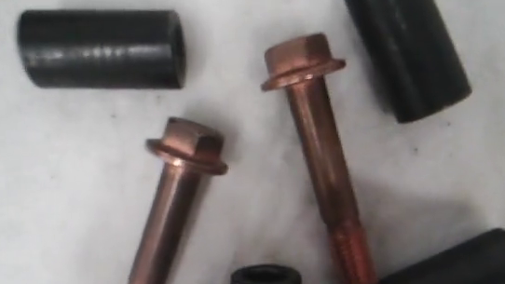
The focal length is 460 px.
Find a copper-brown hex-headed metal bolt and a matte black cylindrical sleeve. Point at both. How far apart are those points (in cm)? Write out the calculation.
Copper-brown hex-headed metal bolt: pixel (300, 61), depth ≈ 10.2 cm
Matte black cylindrical sleeve: pixel (70, 47), depth ≈ 10.1 cm
Offset across the image ≈ 5.0 cm
Depth offset = 10.2 - 10.1 = 0.1 cm
Total distance = √(offset across the image² + depth offset²) = √(5.0² + 0.1²) = 5.0 cm
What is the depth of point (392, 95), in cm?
11.2
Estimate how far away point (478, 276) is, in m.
0.114
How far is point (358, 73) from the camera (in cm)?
12.2
